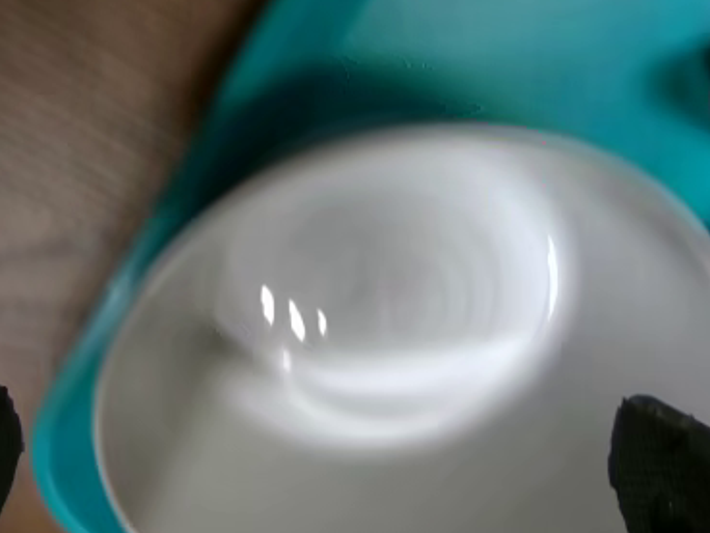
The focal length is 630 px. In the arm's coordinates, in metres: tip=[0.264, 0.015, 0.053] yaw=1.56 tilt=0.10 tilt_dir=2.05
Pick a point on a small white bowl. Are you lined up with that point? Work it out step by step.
Small white bowl: at (411, 311)
Going straight down, the gripper lands at: (291, 243)
Gap right in the picture ≈ 0.030 m
Gap up in the picture ≈ -0.022 m
Picture right, in the arm's axes = (cos(yaw), sin(yaw)) = (cos(1.56), sin(1.56)) = (0.011, 1.000)
Picture up, in the arm's axes = (-sin(yaw), cos(yaw)) = (-1.000, 0.011)
Move = gap right × picture right + gap up × picture up = 0.030 × (0.011, 1.000) + (-0.022) × (-1.000, 0.011) = (0.022, 0.030) m
Target = tip + move = (0.264, 0.015) + (0.022, 0.030) = (0.286, 0.045) m
Length of the move = √(0.022² + 0.030²) = 0.037 m
Lined up (within 0.02 m)? 0.037 ≥ 0.02, so no
